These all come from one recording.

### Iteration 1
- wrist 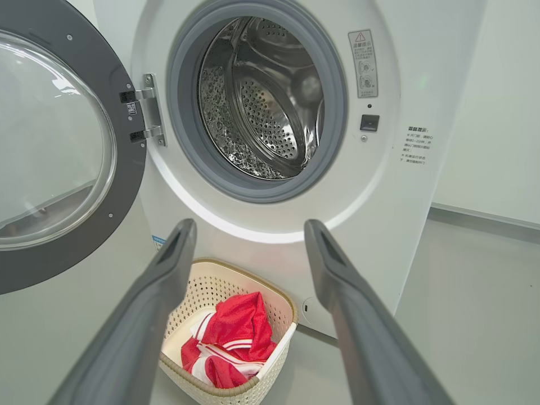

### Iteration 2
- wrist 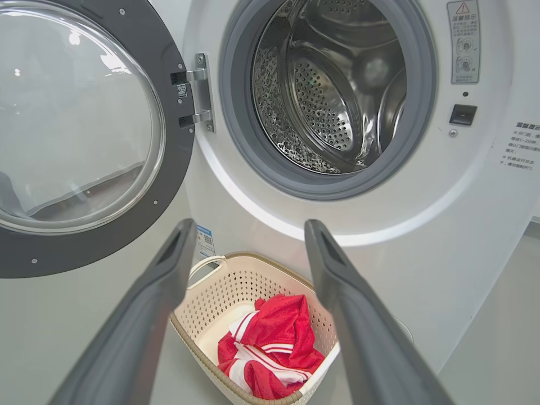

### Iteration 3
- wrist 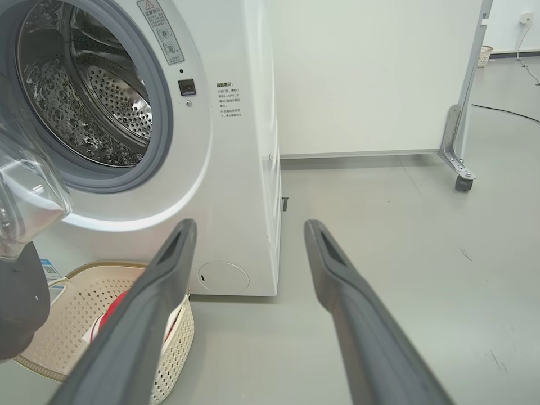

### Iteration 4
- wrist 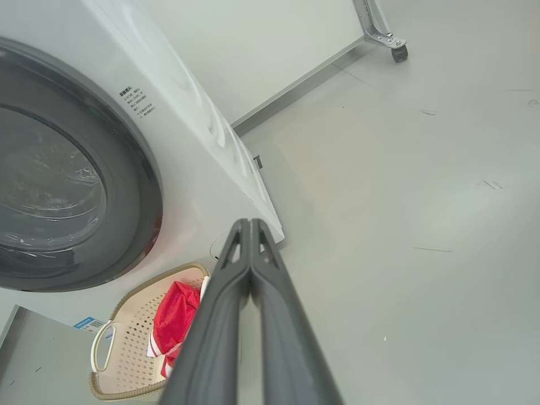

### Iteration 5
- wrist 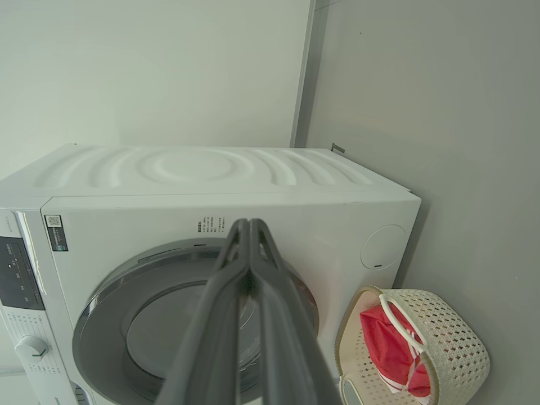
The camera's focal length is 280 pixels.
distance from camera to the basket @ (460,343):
16.2 inches
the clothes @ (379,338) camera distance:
20.2 inches
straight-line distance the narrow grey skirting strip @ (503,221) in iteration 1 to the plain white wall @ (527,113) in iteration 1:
12.5 inches
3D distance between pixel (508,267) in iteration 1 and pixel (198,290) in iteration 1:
31.4 inches
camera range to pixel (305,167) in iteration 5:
22.4 inches
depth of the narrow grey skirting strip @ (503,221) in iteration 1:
34.2 inches
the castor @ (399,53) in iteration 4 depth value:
33.4 inches
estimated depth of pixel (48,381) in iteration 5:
17.9 inches
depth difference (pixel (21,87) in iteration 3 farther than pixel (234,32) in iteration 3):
4.3 inches
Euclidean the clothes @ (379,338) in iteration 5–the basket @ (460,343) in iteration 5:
5.2 inches
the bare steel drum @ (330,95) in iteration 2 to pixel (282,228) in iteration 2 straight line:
15.2 inches
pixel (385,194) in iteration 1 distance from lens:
14.6 inches
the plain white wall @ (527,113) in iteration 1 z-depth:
28.1 inches
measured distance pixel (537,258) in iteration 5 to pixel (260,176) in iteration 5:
15.5 inches
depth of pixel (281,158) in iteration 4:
33.7 inches
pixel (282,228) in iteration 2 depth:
19.6 inches
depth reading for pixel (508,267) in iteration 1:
30.5 inches
